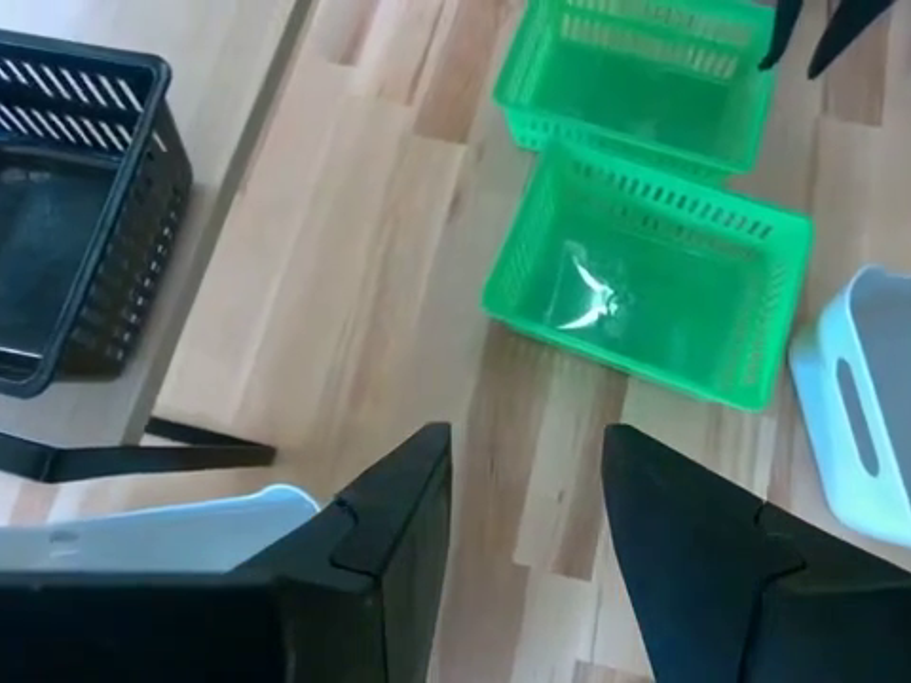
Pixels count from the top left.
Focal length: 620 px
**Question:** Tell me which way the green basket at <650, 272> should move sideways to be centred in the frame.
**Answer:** Left

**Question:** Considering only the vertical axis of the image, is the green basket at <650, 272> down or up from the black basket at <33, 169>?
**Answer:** Down

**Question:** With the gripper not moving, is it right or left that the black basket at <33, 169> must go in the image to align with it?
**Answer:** Right

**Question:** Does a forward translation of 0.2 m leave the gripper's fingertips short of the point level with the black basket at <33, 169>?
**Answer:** No

